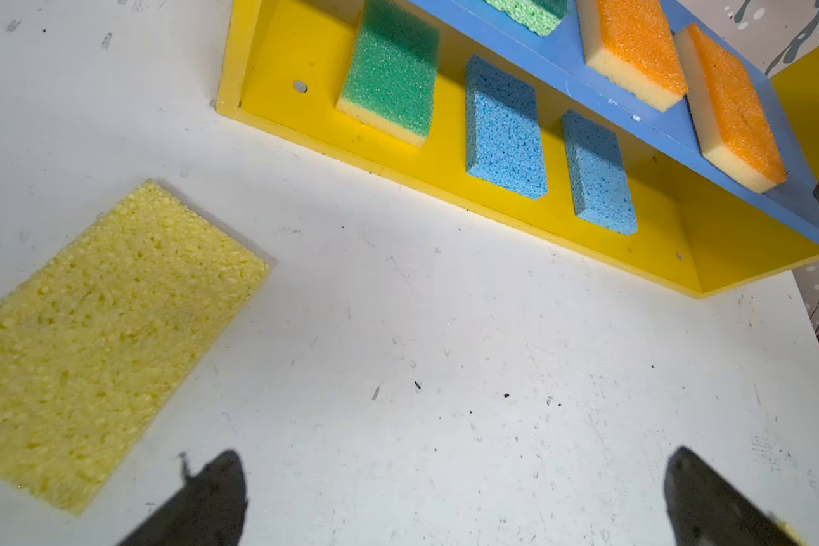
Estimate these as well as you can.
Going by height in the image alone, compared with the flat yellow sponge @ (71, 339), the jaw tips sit lower.
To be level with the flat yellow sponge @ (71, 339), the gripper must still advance 82 millimeters.
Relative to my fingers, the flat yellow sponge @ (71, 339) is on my left.
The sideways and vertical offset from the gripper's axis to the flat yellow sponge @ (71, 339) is 161 millimeters left and 35 millimeters down.
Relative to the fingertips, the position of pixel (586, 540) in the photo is lower.
